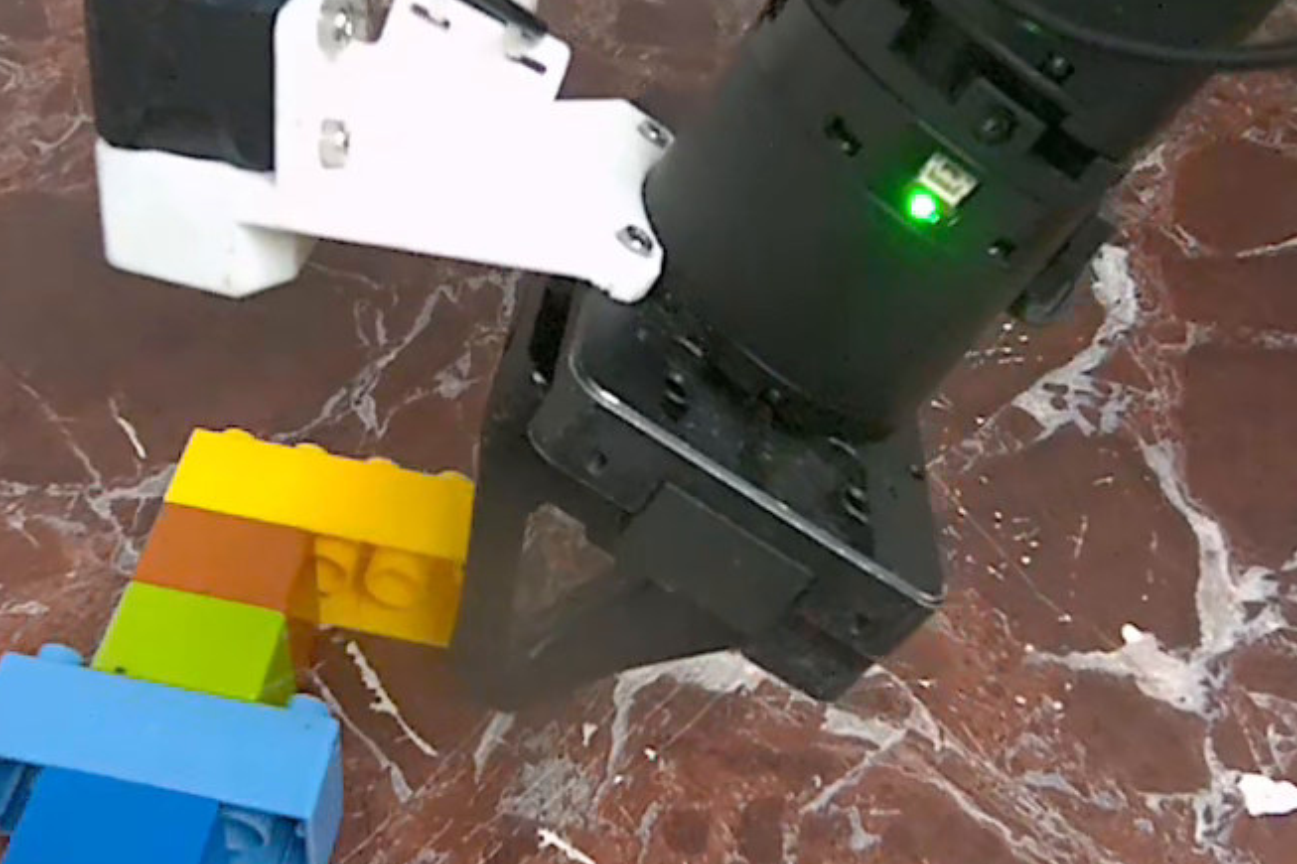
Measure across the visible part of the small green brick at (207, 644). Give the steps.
Real size ≈ 3.6 cm
Edge pixels: (110, 625), (293, 662)
Size in the image = sqrt((293 - 110)^2 + (662 - 625)^2) = 187 px
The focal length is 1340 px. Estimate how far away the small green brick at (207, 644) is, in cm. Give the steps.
Distance from the camera = focal length * real size / size in the image = 1340 * 3.6 / 187 = 25.8 cm
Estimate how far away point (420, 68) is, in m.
0.205
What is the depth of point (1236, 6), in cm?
16.9
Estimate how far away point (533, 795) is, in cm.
27.5
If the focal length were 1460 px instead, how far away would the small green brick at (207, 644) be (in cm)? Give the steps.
Distance from the camera = focal length * real size / size in the image = 1460 * 3.6 / 187 = 28.1 cm
